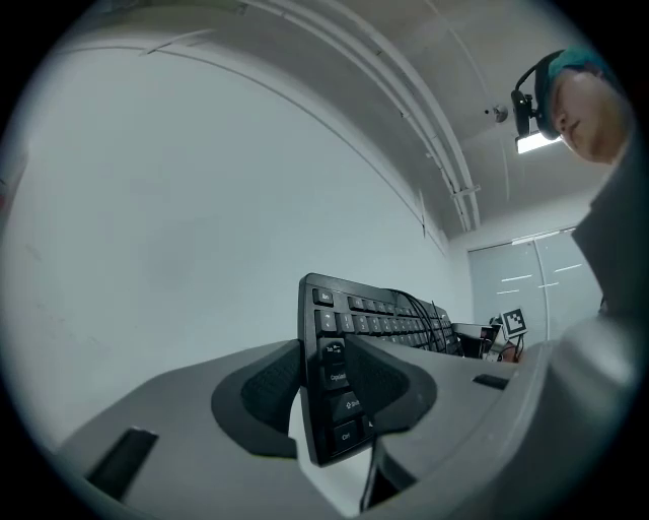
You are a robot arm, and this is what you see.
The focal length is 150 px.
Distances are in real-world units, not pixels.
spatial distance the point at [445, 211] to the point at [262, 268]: 338.0 cm
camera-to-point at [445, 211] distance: 246.1 cm
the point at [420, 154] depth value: 177.2 cm
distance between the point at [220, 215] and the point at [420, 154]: 260.8 cm
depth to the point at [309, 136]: 63.9 cm
